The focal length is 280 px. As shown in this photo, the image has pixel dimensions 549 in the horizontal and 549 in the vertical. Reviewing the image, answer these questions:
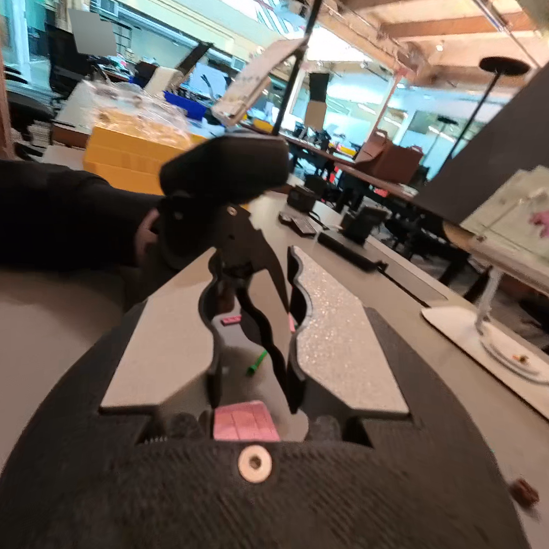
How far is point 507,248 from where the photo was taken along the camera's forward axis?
0.359 meters

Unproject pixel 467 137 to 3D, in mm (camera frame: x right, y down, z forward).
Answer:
(3233, -2330, 4902)

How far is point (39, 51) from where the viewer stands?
4.618 metres

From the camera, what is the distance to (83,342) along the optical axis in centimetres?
20.4

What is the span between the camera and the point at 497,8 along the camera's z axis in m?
4.202

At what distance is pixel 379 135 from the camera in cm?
225.3

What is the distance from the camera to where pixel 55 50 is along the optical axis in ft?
9.928

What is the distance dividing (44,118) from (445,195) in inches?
90.98

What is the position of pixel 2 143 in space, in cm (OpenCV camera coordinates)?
(-141.1, -68.1, 133.2)

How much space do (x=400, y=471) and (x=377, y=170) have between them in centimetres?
252.5

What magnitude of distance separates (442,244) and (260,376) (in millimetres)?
2218

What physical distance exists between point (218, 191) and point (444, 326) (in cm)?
44.5

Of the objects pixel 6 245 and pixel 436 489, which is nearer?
pixel 436 489

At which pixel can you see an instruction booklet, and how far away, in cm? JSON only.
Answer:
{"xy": [534, 224], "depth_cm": 36.4}

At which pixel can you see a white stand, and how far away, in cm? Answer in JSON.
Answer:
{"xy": [497, 353], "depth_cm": 42.4}

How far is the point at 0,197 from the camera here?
0.736ft

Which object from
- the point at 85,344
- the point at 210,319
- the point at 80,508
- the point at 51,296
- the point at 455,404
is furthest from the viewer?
the point at 51,296

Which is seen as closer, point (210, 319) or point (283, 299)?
point (210, 319)

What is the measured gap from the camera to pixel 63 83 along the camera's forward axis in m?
3.207
